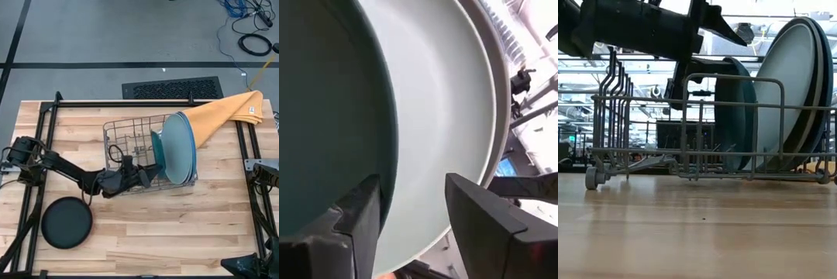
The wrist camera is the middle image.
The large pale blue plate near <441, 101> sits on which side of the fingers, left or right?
right
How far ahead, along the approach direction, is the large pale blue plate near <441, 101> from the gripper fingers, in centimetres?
9.3 cm
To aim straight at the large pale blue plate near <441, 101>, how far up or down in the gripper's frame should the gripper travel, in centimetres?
up 2.0 cm
